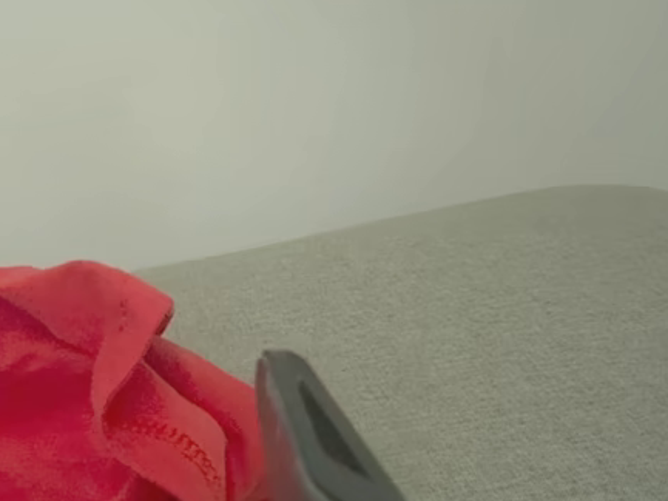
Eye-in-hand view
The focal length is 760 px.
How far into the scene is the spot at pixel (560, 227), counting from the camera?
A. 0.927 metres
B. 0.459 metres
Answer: B
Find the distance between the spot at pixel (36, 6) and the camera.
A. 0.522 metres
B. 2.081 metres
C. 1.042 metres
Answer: A
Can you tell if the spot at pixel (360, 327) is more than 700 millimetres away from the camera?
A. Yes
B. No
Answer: B
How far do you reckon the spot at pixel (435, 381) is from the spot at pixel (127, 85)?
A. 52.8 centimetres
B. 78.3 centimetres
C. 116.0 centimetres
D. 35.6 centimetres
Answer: D
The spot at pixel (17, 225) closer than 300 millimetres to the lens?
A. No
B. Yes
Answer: A
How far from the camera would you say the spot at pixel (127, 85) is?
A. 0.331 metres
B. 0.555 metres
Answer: B
